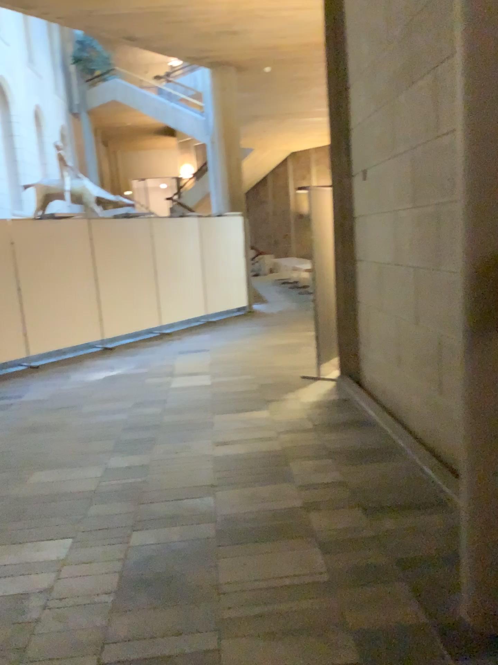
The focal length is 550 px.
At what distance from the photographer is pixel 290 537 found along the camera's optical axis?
9.06 ft

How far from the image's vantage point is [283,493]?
3229 millimetres

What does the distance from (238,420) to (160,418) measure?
0.70 m

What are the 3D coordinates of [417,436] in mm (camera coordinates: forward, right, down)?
(3855, 1196, 782)

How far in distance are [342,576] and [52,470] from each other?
225 centimetres

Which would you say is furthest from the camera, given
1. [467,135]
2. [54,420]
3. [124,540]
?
[54,420]

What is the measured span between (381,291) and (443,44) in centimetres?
195

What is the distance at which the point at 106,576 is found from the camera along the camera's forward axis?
2543 mm

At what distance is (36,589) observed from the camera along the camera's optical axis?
2492mm

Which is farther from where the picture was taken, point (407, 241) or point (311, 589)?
point (407, 241)

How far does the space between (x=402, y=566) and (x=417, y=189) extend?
7.44 feet

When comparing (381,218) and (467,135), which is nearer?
(467,135)

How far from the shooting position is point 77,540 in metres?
2.88

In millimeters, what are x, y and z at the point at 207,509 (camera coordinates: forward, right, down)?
(3107, -229, 1043)

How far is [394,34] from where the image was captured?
12.2 feet

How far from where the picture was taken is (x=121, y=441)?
423 centimetres

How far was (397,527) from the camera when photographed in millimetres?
2771

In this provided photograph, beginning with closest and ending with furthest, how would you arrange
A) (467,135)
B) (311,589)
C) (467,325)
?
(467,135)
(467,325)
(311,589)

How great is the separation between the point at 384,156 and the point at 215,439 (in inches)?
98.0

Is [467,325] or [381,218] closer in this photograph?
[467,325]

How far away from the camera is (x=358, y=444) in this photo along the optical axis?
12.8 feet

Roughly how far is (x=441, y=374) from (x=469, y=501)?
151 centimetres

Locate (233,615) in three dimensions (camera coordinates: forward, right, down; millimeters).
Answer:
(2225, -59, 1179)
